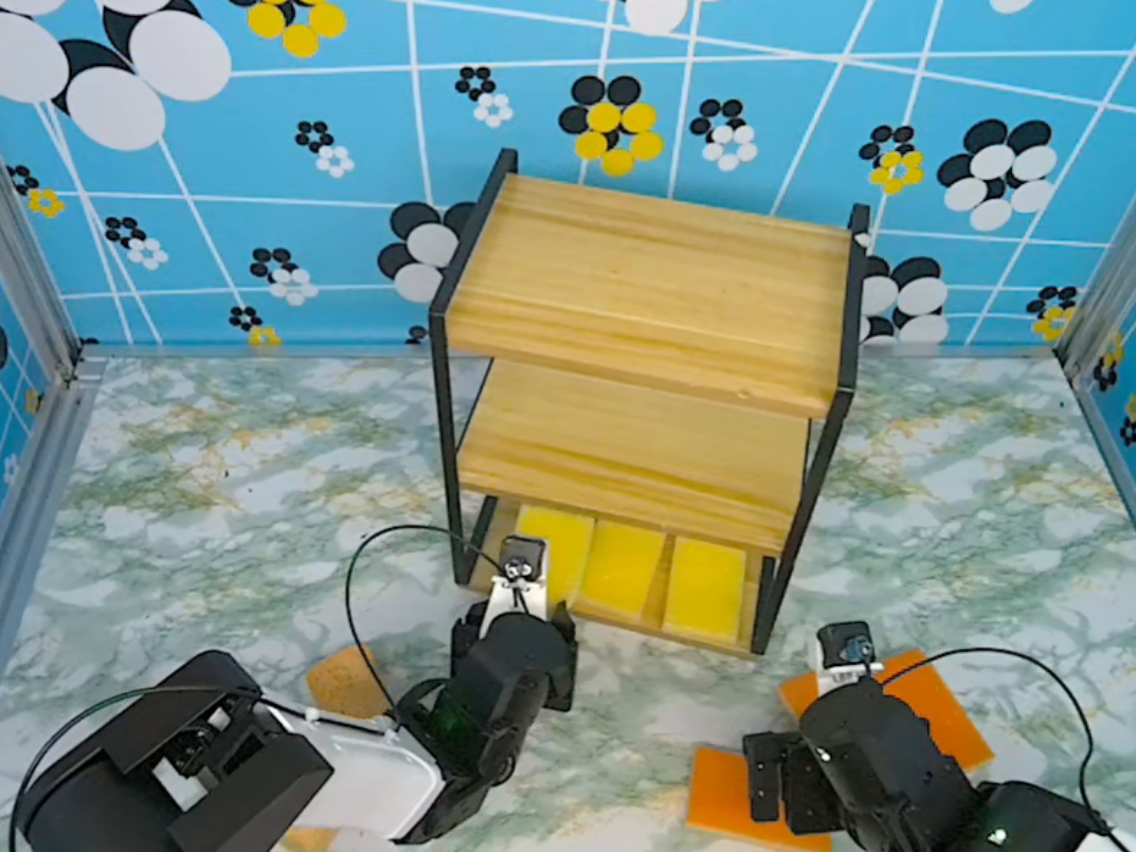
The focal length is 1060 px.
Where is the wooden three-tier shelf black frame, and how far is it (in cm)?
(605, 357), 75.2 cm
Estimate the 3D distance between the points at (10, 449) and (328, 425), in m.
0.353
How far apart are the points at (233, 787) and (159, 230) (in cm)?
80.6
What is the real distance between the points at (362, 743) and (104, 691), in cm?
46.5
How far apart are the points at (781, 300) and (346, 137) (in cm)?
50.0
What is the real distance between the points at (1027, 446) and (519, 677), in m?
0.718
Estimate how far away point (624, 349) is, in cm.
75.7
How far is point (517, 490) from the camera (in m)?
0.886
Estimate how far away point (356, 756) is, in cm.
58.7
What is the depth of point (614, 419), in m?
0.939
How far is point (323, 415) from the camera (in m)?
1.177
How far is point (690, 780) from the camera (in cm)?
89.8
